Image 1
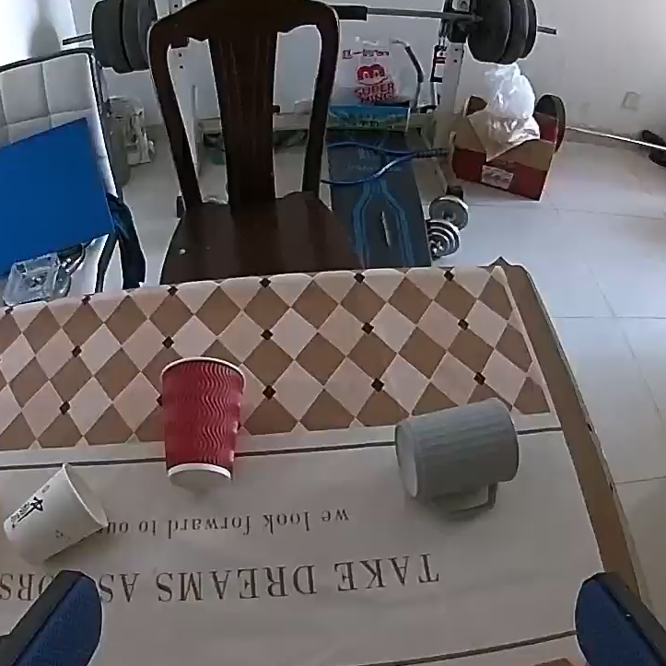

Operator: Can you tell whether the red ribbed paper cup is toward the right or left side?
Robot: left
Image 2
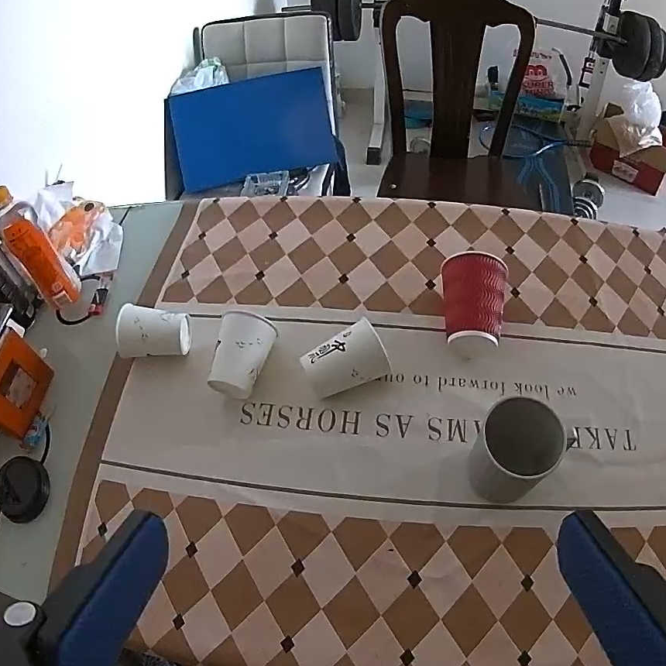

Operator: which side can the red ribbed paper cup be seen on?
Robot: right
